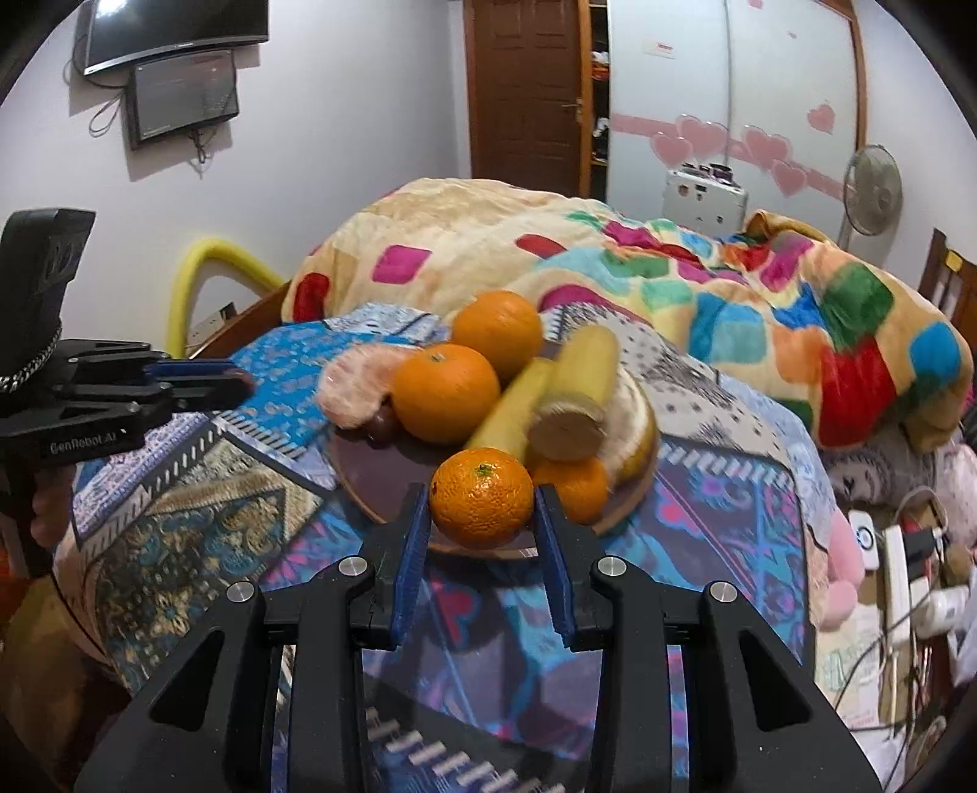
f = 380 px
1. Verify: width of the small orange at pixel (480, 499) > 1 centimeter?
Yes.
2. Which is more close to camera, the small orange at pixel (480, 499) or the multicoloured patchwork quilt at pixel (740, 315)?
small orange
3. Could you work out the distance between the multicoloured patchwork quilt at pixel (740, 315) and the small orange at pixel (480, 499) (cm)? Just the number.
51.9
